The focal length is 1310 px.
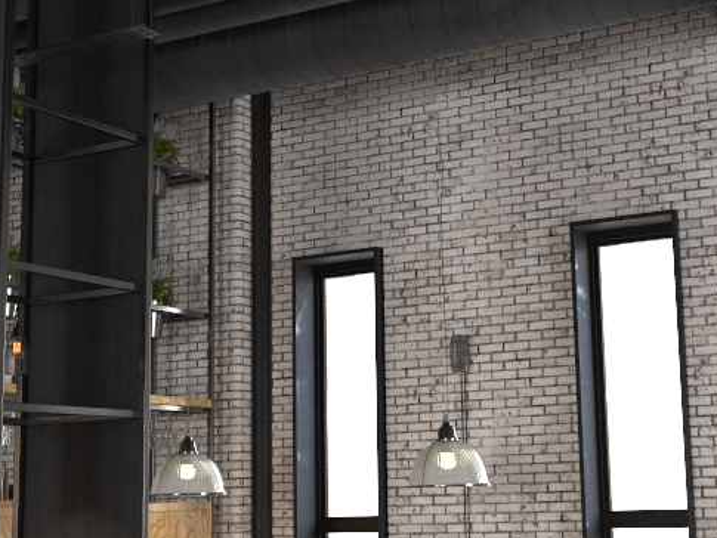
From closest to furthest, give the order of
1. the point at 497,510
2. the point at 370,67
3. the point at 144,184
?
1. the point at 144,184
2. the point at 370,67
3. the point at 497,510

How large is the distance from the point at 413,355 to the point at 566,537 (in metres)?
1.83

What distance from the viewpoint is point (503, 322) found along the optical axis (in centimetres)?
967

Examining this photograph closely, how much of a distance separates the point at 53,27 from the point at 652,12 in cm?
350

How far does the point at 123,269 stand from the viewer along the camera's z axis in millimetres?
6784

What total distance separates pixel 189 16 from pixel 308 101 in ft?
7.53

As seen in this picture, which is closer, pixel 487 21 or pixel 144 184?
pixel 144 184

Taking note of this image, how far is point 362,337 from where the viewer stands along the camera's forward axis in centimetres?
1064

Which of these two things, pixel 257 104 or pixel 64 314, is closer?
pixel 64 314

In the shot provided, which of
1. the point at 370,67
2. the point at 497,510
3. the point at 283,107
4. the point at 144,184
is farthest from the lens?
the point at 283,107

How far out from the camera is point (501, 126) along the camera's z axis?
990cm

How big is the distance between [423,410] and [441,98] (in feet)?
7.95

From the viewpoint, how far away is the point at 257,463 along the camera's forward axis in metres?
10.6

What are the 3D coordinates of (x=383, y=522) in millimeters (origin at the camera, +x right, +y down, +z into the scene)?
(193, 1913, 9909)

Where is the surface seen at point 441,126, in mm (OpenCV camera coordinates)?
(647, -1111, 10185)

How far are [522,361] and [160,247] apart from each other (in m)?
3.36

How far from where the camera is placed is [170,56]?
9.46 meters

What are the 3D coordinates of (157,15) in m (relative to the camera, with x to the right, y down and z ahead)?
(-1.29, -1.64, 8.61)

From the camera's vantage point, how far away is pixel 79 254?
274 inches

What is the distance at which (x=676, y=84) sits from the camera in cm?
921

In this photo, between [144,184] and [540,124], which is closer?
[144,184]

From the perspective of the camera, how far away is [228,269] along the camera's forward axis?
35.1 feet

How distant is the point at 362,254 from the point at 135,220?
3.82m
